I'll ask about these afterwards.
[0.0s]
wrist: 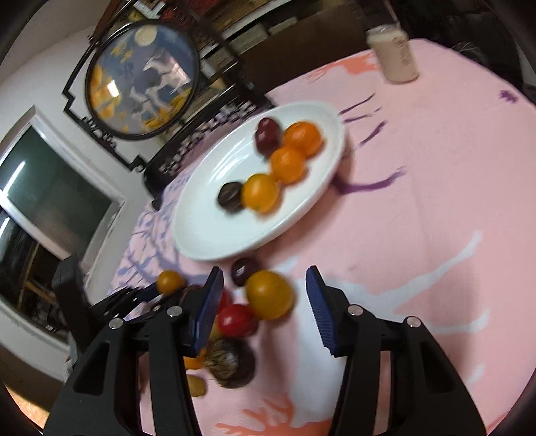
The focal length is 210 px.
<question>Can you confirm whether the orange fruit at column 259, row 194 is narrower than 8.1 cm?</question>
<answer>yes</answer>
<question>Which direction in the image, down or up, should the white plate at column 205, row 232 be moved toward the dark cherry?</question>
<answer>up</answer>
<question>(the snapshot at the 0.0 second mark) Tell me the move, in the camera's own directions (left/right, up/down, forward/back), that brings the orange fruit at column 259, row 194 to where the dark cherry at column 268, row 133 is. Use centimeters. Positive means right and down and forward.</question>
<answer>1.0, -8.5, 5.1</answer>
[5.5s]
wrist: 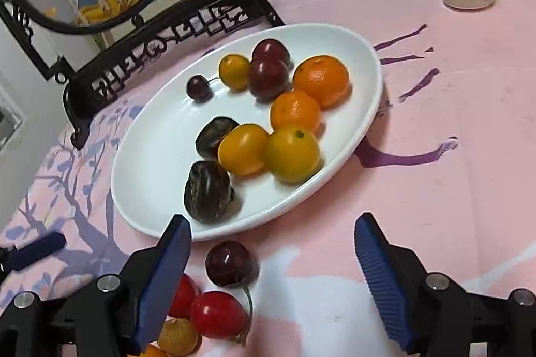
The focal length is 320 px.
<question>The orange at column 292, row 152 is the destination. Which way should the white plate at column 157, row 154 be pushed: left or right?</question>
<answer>right</answer>
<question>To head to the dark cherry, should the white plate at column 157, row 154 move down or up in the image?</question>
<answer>down</answer>
